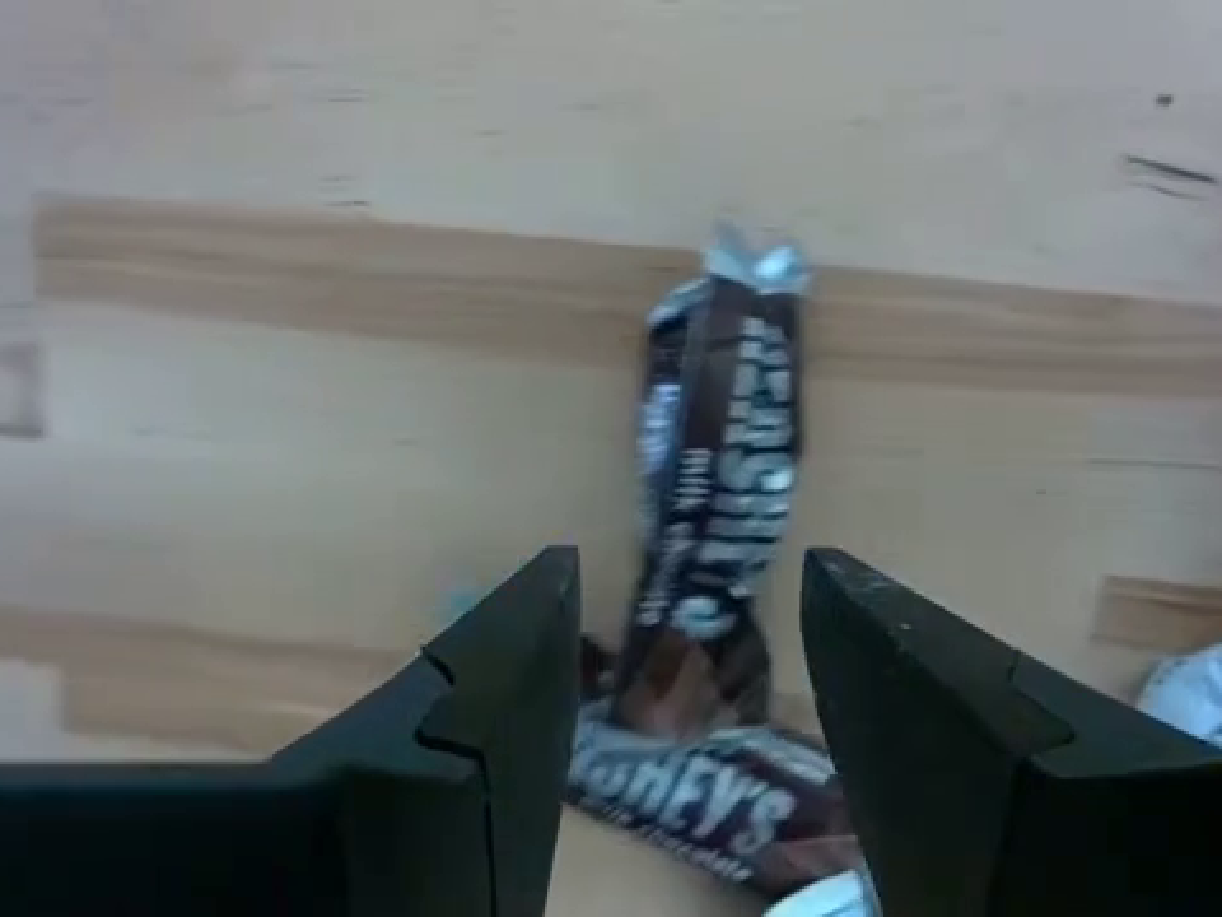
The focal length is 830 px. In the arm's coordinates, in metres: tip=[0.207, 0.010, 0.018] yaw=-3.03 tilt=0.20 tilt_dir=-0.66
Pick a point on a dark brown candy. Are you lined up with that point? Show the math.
Dark brown candy: at (703, 520)
Going straight down, the gripper lands at: (717, 558)
Error right in the picture ≈ -0.002 m
Error up in the picture ≈ 0.006 m
Picture right, in the arm's axes = (cos(yaw), sin(yaw)) = (cos(-3.03), sin(-3.03)) = (-0.994, -0.111)
Picture up, in the arm's axes = (-sin(yaw), cos(yaw)) = (0.111, -0.994)
Move = error right · picture right + error up · picture up = -0.002 · (-0.994, -0.111) + 0.006 · (0.111, -0.994) = (0.003, -0.006) m
Target = tip + move = (0.207, 0.010) + (0.003, -0.006) = (0.210, 0.004) m
Length of the move = √(0.003² + (-0.006)²) = 0.007 m
Lined up (within 0.02 m)? 0.007 < 0.02, so yes
